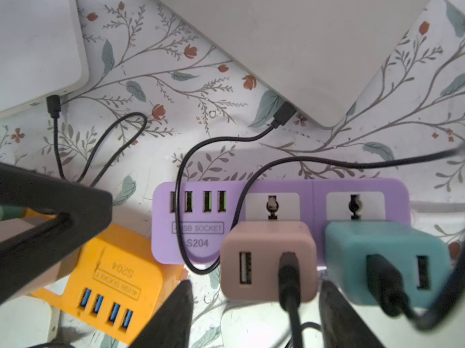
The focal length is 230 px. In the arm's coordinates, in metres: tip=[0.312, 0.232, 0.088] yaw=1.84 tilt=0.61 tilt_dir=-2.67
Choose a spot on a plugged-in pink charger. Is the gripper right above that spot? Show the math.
Plugged-in pink charger: pixel (257, 241)
Where the gripper would land: (258, 290)
Offset right in the image ≈ -0.001 m
Offset up in the image ≈ 0.020 m
Image right, in the arm's axes = (cos(yaw), sin(yaw)) = (cos(1.84), sin(1.84)) = (-0.266, 0.964)
Image up, in the arm's axes = (-sin(yaw), cos(yaw)) = (-0.964, -0.266)
Move = offset right * image right + offset up * image up = -0.001 * (-0.266, 0.964) + 0.020 * (-0.964, -0.266) = (-0.019, -0.006) m
Goal = tip + move = (0.312, 0.232) + (-0.019, -0.006) = (0.293, 0.226) m
Length of the move = sqrt((-0.019)^2 + (-0.006)^2) = 0.01992 m
Lined up (within 0.02 m)? 0.01992 < 0.02, so yes
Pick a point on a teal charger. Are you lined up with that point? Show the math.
Teal charger: pixel (415, 251)
Where the gripper would land: (258, 290)
Offset right in the image ≈ 0.065 m
Offset up in the image ≈ 0.018 m
Image right, in the arm's axes = (cos(yaw), sin(yaw)) = (cos(1.84), sin(1.84)) = (-0.266, 0.964)
Image up, in the arm's axes = (-sin(yaw), cos(yaw)) = (-0.964, -0.266)
Move = offset right * image right + offset up * image up = 0.065 * (-0.266, 0.964) + 0.018 * (-0.964, -0.266) = (-0.035, 0.058) m
Goal = tip + move = (0.312, 0.232) + (-0.035, 0.058) = (0.277, 0.290) m
Length of the move = sqrt((-0.035)^2 + 0.058^2) = 0.068 m
Lined up (within 0.02 m)? 0.068 >= 0.02, so no
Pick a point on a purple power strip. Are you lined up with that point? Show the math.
Purple power strip: pixel (206, 227)
Where the gripper would land: (258, 290)
Offset right in the image ≈ -0.039 m
Offset up in the image ≈ 0.021 m
Image right, in the arm's axes = (cos(yaw), sin(yaw)) = (cos(1.84), sin(1.84)) = (-0.266, 0.964)
Image up, in the arm's axes = (-sin(yaw), cos(yaw)) = (-0.964, -0.266)
Move = offset right * image right + offset up * image up = -0.039 * (-0.266, 0.964) + 0.021 * (-0.964, -0.266) = (-0.010, -0.043) m
Goal = tip + move = (0.312, 0.232) + (-0.010, -0.043) = (0.302, 0.189) m
Length of the move = sqrt((-0.010)^2 + (-0.043)^2) = 0.044 m
Lined up (within 0.02 m)? 0.044 >= 0.02, so no
